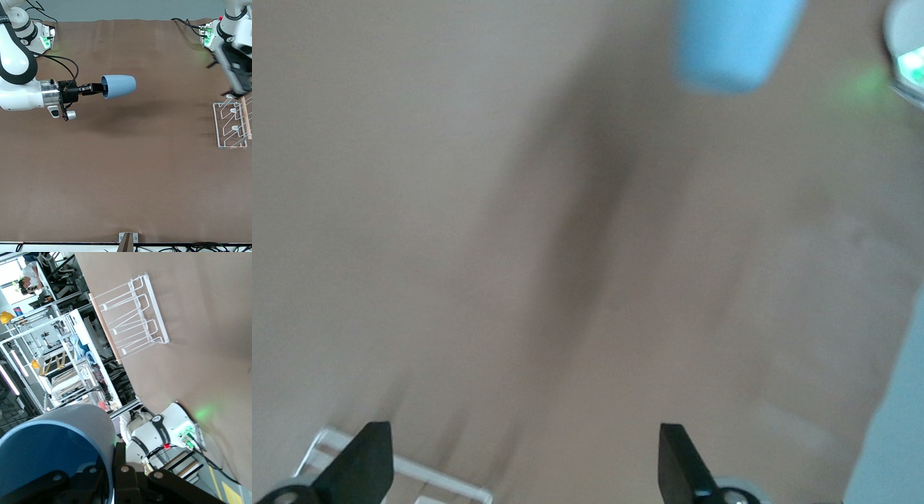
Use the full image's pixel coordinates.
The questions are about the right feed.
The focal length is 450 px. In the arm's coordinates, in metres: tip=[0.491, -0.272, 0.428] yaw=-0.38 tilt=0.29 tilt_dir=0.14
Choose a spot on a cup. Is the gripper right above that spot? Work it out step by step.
Cup: pixel (738, 35)
Going straight down, the gripper lands at: (464, 346)
Offset right in the image ≈ 0.164 m
Offset up in the image ≈ 0.228 m
Image right, in the arm's axes = (cos(yaw), sin(yaw)) = (cos(-0.38), sin(-0.38)) = (0.929, -0.371)
Image up, in the arm's axes = (-sin(yaw), cos(yaw)) = (0.371, 0.929)
Move = offset right × image right + offset up × image up = 0.164 × (0.929, -0.371) + 0.228 × (0.371, 0.929) = (0.237, 0.151) m
New position = tip + move = (0.491, -0.272) + (0.237, 0.151) = (0.728, -0.121) m
Distance to move = √(0.237² + 0.151²) = 0.281 m
Lined up (within 0.02 m)? 0.281 ≥ 0.02, so no
